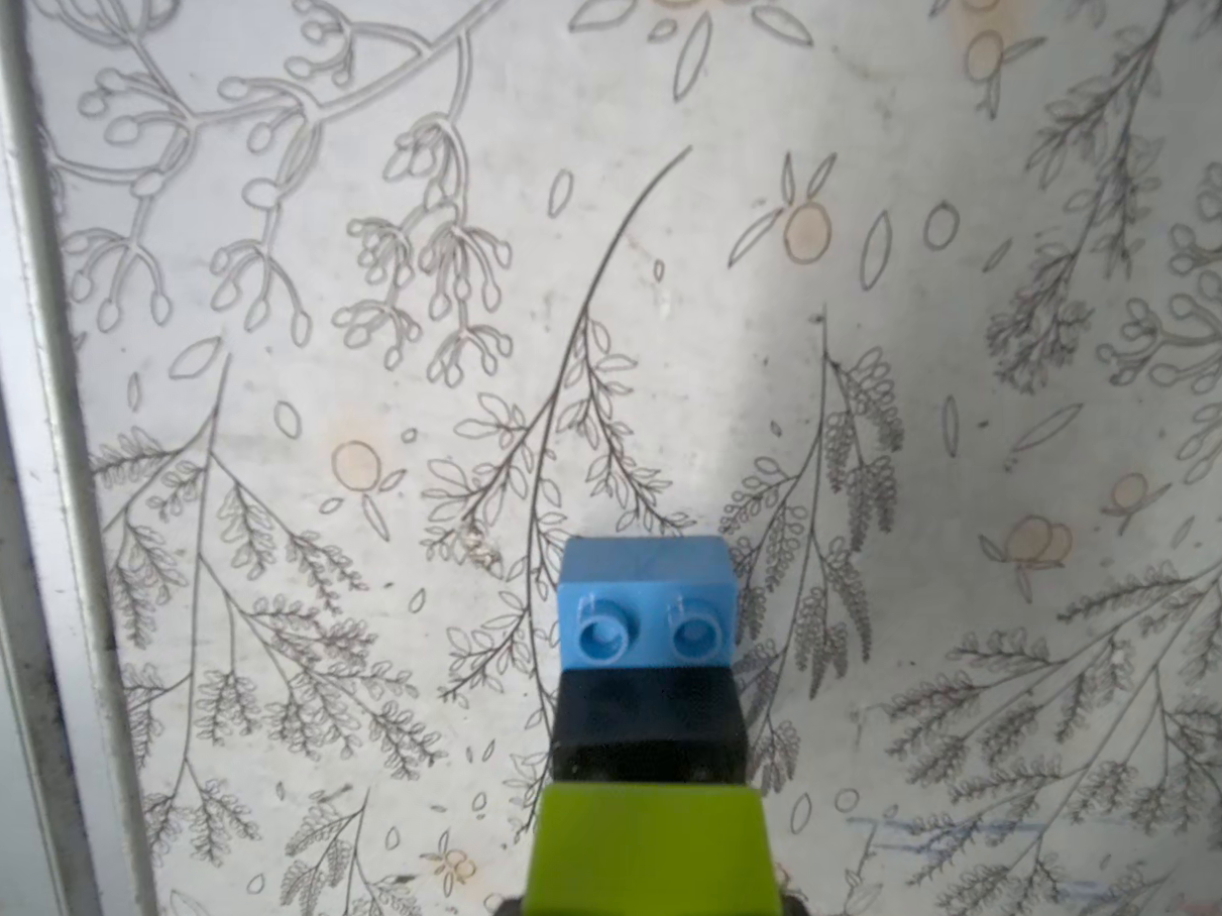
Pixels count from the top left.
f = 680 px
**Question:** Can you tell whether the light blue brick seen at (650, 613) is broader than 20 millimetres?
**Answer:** yes

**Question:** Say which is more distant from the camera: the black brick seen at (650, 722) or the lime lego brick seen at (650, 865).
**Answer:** the black brick

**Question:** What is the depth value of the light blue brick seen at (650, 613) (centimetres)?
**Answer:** 12.1 centimetres

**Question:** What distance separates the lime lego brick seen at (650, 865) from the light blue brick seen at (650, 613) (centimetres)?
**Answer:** 4.2 centimetres

